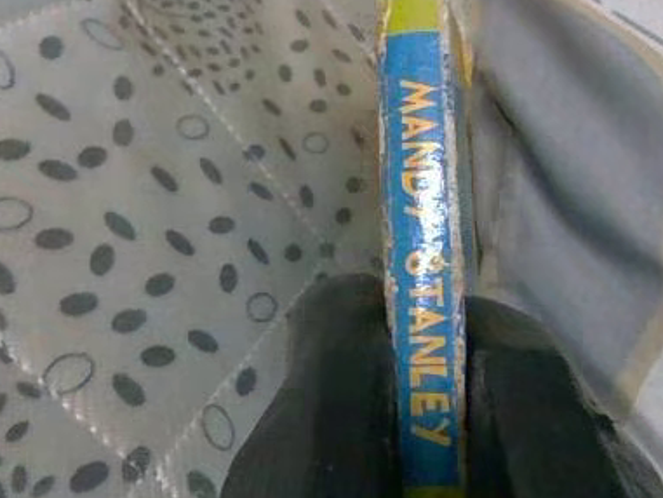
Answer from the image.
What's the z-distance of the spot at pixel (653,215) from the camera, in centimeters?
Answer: 20.2 cm.
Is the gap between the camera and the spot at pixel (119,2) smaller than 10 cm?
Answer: Nope.
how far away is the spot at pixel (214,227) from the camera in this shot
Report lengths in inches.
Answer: 7.5 in.
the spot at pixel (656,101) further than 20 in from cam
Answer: Nope.
